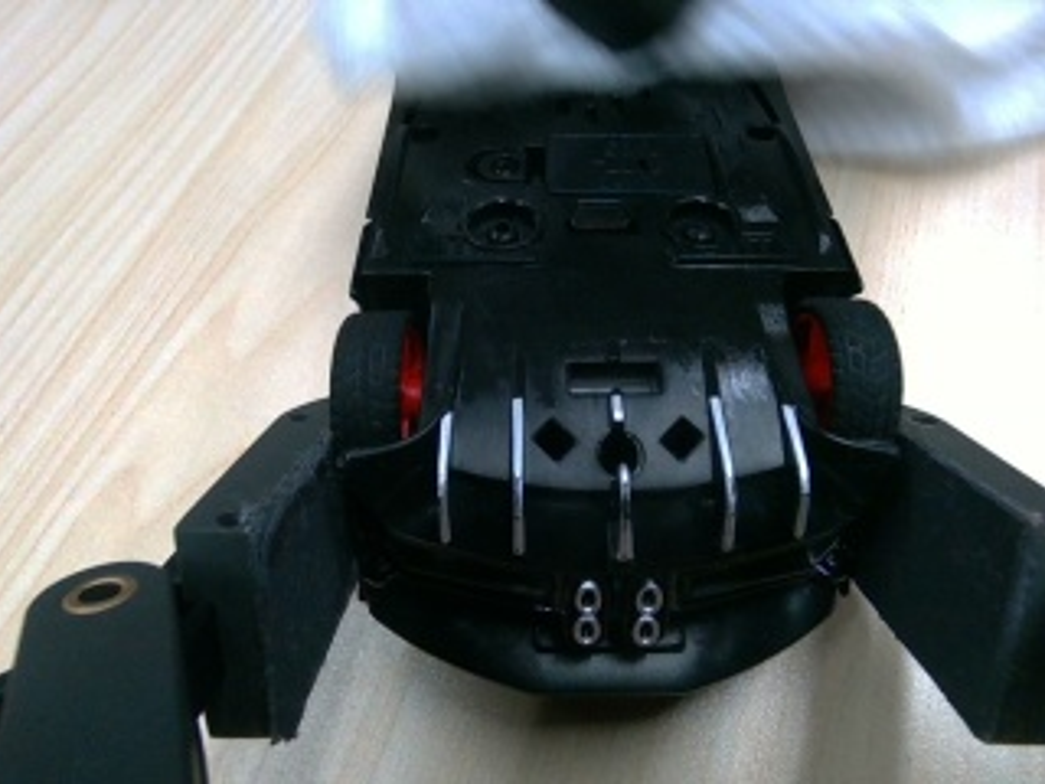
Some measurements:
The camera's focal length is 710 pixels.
Operator: Compare the depth of the wipe near (925, 80) and the black toy car near (618, 364). Which is farther? Reply in plain English.
Robot: The more distant is the wipe.
Operator: gripper aperture needed for the black toy car near (618, 364)? A rough figure will do. Reply in plain English.
Robot: Maybe 6 centimeters.
Operator: Let me know the depth of the copper-rimmed wheel near (844, 334). A rough figure will do. Reply in plain English.
Robot: 8 centimeters or so.
